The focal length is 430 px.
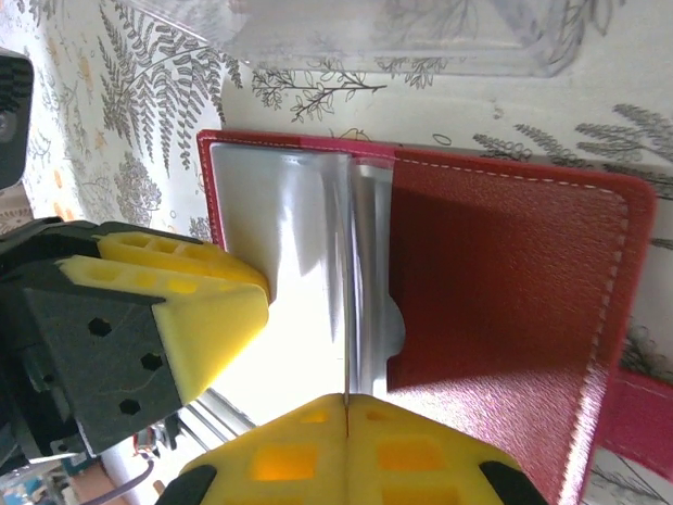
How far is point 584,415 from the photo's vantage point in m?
0.095

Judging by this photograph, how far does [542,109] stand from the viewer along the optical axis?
87mm

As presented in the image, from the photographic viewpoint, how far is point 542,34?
0.273 feet

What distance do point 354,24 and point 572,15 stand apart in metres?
0.055

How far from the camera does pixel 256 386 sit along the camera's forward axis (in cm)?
21.9

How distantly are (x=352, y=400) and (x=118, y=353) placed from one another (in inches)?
2.97

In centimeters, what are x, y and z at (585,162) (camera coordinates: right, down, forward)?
(5.0, -1.8, 8.5)

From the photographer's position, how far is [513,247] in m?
0.096

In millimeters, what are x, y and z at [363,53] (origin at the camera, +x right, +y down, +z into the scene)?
(7, -54, 114)

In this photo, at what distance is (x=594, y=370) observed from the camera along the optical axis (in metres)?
0.091

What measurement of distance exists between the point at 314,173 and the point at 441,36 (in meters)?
0.052

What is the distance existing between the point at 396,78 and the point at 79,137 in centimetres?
28.8

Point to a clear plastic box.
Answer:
(393,26)

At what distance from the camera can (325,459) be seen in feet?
0.214

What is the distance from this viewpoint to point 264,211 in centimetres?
15.1

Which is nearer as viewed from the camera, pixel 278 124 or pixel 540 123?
pixel 540 123

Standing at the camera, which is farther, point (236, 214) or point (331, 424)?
point (236, 214)

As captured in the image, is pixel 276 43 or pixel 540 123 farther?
pixel 276 43
